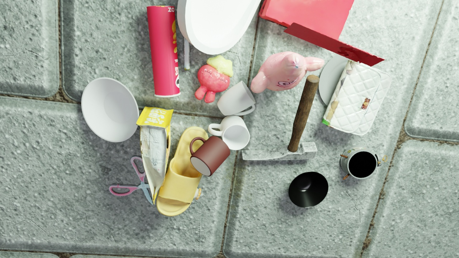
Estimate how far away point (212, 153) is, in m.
0.844
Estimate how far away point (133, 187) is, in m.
0.975
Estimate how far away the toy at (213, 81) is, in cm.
88.6
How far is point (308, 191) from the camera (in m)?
0.993
